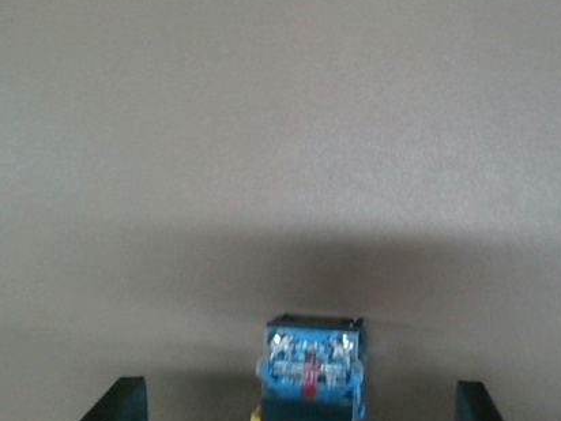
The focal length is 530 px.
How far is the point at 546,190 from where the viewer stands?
18.7 centimetres

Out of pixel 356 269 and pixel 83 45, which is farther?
pixel 83 45

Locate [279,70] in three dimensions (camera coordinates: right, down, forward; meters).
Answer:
(0.000, -0.056, 0.211)

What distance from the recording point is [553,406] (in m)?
0.18

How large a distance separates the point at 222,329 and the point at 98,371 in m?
0.06

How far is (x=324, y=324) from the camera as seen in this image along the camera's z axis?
18.9 centimetres

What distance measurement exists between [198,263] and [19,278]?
0.258 feet

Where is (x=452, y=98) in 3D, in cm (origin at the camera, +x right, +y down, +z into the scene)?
(6.6, -4.3, 19.6)

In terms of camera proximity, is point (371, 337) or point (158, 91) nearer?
point (371, 337)

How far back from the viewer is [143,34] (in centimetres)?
22.5

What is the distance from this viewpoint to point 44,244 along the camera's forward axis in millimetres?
233

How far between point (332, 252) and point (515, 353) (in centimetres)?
7.8

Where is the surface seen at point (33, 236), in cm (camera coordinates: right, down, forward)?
(-10.3, 1.1, 23.4)

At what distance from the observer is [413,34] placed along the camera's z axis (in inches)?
7.86

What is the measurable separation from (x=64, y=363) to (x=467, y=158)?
0.601 ft

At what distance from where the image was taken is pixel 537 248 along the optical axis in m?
0.19

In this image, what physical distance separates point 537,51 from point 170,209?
0.16m

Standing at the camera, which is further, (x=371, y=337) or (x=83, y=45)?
(x=83, y=45)

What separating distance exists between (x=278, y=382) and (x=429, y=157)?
99mm

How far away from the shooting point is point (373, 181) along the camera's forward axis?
20.2 cm

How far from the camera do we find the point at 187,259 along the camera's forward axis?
0.22 m
